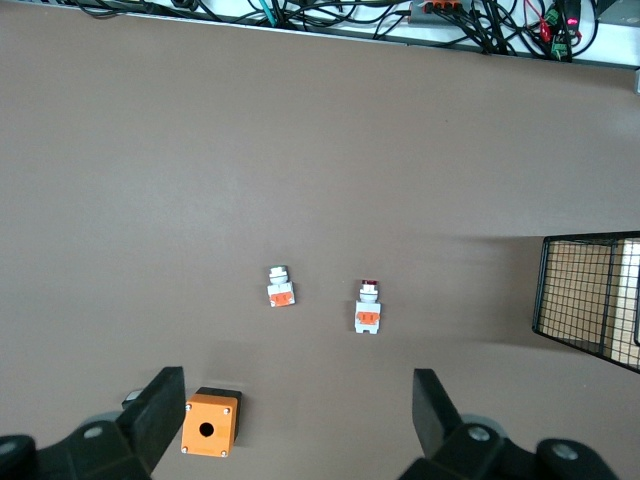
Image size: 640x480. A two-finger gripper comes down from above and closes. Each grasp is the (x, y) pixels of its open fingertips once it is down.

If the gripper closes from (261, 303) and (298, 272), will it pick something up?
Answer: Yes

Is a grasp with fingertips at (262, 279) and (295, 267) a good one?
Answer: Yes

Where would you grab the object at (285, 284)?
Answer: [[264, 286], [299, 283]]

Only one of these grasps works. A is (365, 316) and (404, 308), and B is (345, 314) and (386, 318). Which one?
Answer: B

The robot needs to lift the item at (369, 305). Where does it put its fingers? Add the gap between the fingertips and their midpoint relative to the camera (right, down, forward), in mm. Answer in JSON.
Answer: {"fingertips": [[349, 303], [385, 307]], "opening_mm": 58, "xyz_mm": [71, 98, 623]}

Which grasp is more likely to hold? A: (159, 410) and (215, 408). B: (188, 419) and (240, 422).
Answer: B

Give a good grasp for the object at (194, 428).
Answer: [[186, 417], [243, 424]]

